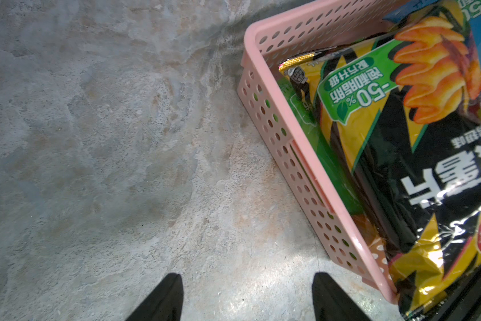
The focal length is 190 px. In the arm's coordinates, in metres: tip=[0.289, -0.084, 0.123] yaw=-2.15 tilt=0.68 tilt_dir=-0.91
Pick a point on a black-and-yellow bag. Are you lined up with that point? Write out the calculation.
Black-and-yellow bag: at (406, 147)
Spot straight below the gripper: (219, 242)
Error right in the image ≈ 0.126 m
Error up in the image ≈ 0.075 m
Image right, in the arm's axes = (cos(yaw), sin(yaw)) = (cos(-2.15), sin(-2.15)) = (-0.547, -0.837)
Image up, in the arm's axes = (-sin(yaw), cos(yaw)) = (0.837, -0.547)
Move = error right × image right + error up × image up = 0.126 × (-0.547, -0.837) + 0.075 × (0.837, -0.547) = (-0.006, -0.146) m
New position = tip + move = (0.289, -0.084) + (-0.006, -0.146) = (0.283, -0.230) m
Length of the move = √((-0.006)² + (-0.146)²) = 0.146 m
Lined up (within 0.02 m)? 0.146 ≥ 0.02, so no
